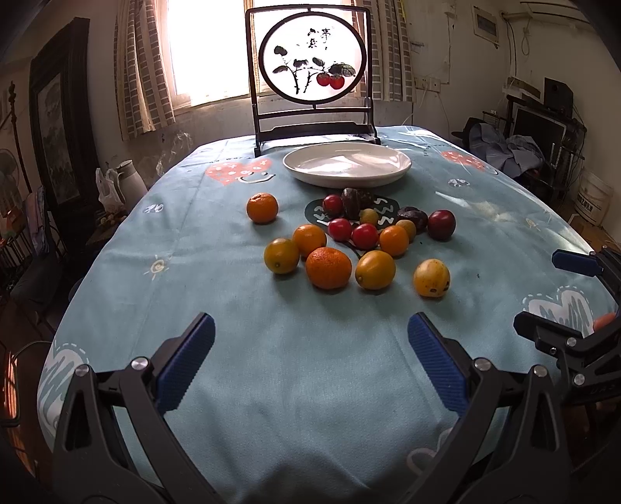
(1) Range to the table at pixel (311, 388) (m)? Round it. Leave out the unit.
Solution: 0.15
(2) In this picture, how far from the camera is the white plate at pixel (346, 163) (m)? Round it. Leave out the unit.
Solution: 0.49
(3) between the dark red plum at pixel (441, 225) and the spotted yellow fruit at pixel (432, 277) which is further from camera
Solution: dark red plum
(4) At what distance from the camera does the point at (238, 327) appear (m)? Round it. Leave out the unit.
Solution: 0.20
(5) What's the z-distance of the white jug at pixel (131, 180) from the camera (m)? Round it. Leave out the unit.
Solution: 0.80
